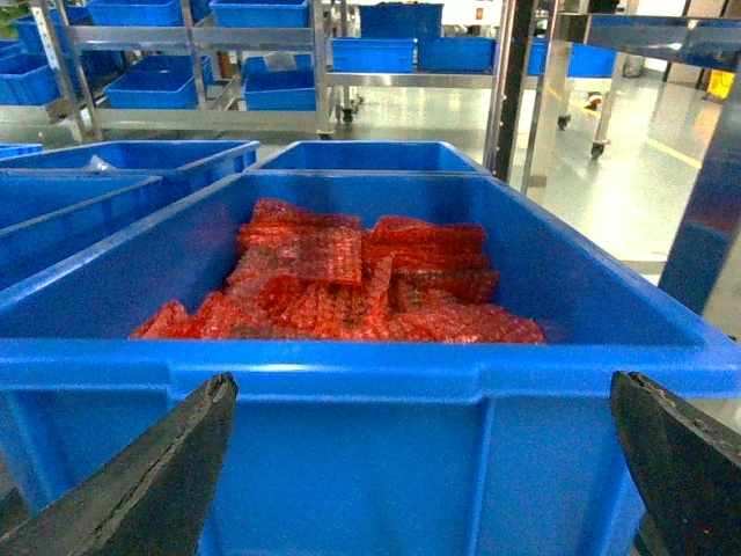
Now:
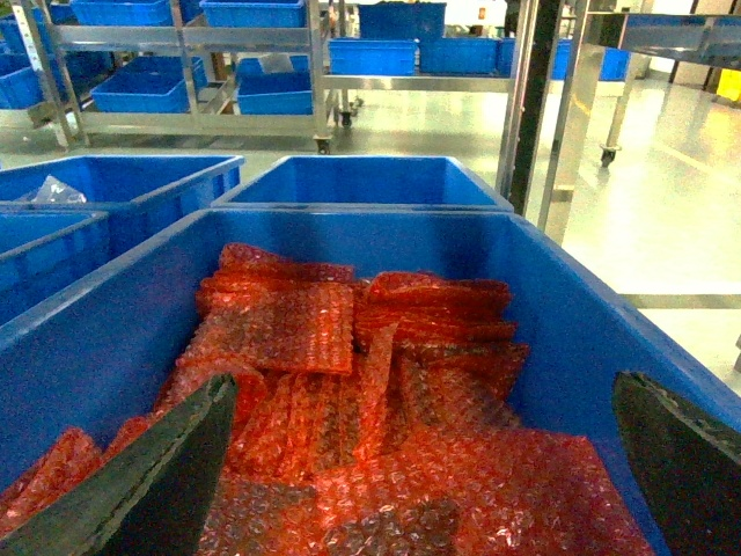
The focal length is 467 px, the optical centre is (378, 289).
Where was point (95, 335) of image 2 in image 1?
[179, 244]
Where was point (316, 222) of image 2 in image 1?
[330, 184]
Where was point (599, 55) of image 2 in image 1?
[566, 50]
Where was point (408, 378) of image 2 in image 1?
[403, 292]
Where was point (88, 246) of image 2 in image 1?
[148, 200]
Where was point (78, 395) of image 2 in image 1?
[171, 281]
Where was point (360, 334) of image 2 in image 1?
[367, 262]
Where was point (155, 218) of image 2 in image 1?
[193, 184]
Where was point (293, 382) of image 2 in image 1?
[318, 288]
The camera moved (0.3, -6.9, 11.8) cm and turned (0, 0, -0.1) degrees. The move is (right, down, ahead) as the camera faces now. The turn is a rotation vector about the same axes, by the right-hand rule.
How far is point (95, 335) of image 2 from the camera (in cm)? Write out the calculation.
In image 1: (179, 244)
Lens distortion: small
With the camera's turn undone = (179, 244) rotated by (0, 0, 0.1) degrees = (179, 244)
Disparity in y = 244 - 335 = -91 px
Pixels from centre = 244 - 289 = -45 px
Depth = (focal length * move down - pixels from centre * move ahead) / disparity = (467 * (-6.9) - (-45) * 11.8) / (-91) = (-3222.3 - (-531)) / (-91) = -2691.3 / (-91) = 29.6 cm
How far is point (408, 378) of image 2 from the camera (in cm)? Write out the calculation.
In image 1: (403, 292)
Lens distortion: small
With the camera's turn undone = (403, 292) rotated by (0, 0, 0.1) degrees = (403, 292)
Disparity in y = 292 - 378 = -86 px
Pixels from centre = 292 - 289 = 3 px
Depth = (focal length * move down - pixels from centre * move ahead) / disparity = (467 * (-6.9) - 3 * 11.8) / (-86) = (-3222.3 - 35.4) / (-86) = -3257.7 / (-86) = 37.9 cm
